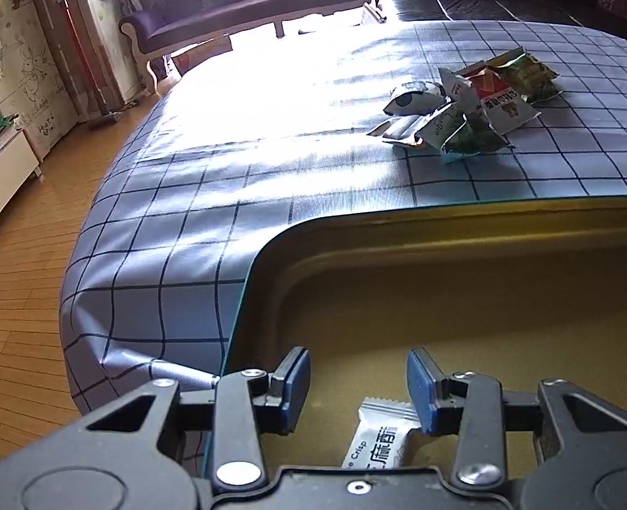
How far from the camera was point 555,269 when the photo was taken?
19.6 cm

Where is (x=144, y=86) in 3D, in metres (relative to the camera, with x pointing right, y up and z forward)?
(-1.218, 1.172, 2.549)

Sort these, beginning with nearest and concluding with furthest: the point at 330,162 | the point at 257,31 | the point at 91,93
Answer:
the point at 330,162 → the point at 91,93 → the point at 257,31

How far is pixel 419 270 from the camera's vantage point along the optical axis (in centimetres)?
21.5

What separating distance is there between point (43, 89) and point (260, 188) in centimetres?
269.7

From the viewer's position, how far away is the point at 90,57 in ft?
6.972

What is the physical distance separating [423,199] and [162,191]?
208 mm

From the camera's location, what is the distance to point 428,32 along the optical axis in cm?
45.4

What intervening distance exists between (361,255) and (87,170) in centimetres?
209.4

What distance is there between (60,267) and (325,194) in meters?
1.426

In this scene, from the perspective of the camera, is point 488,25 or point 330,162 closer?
point 330,162

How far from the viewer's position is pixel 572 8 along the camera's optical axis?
1279 millimetres

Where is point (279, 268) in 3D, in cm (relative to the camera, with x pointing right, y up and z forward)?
(-1.8, -0.7, 21.8)

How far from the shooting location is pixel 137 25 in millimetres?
2180

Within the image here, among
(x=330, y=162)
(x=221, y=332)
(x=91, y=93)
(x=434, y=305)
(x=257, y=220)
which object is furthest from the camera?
(x=91, y=93)

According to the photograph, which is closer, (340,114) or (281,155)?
(281,155)

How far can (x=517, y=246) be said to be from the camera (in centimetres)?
20.7

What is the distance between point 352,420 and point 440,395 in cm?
8.1

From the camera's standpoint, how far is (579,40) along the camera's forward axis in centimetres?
40.5

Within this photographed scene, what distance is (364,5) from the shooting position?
2250 mm

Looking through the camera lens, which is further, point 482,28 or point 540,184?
point 482,28

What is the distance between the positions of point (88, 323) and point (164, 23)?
281.6 centimetres

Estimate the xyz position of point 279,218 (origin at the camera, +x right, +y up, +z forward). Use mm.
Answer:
(-22, 24, 268)
